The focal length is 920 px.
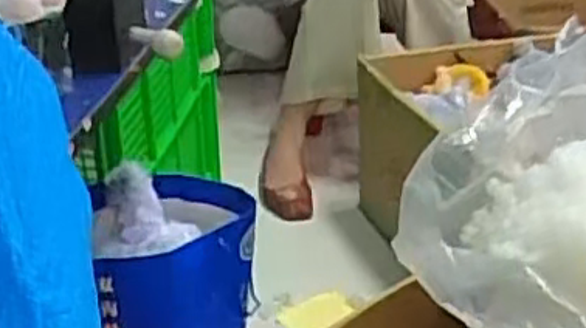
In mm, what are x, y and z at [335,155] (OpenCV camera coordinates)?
(94, -18, 2029)

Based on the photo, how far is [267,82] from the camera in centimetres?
239.4

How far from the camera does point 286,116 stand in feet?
5.846

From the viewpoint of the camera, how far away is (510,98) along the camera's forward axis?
0.795 meters

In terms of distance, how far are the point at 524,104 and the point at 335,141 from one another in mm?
1186

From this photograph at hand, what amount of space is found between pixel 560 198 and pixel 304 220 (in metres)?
0.982

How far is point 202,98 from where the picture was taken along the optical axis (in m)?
1.505

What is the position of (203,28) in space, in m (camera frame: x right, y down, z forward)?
(-0.146, -0.223, 1.541)

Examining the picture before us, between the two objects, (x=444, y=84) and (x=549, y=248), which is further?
(x=444, y=84)

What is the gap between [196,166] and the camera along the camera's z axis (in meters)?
1.596

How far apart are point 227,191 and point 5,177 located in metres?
0.701

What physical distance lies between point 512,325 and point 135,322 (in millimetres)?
469

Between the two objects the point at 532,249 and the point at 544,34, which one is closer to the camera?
the point at 532,249

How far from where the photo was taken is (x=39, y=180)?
0.440 metres

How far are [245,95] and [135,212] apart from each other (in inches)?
50.89

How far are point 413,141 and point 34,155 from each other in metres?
1.201

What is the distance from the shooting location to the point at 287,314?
138.5cm

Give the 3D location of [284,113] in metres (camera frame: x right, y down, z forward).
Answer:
(-0.016, -0.096, 1.771)

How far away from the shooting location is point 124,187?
1088 mm

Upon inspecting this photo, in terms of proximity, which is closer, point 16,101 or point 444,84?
point 16,101

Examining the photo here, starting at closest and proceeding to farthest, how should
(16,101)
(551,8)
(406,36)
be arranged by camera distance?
(16,101), (406,36), (551,8)

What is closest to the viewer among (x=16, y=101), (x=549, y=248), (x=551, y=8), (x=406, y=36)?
(x=16, y=101)

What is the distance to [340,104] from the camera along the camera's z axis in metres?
1.825
